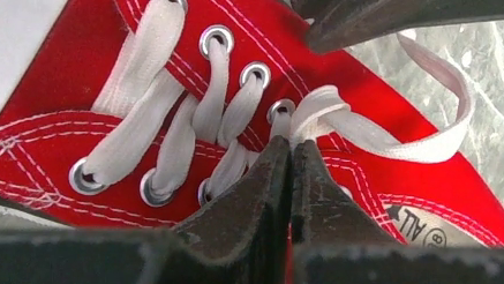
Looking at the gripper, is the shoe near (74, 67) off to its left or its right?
left
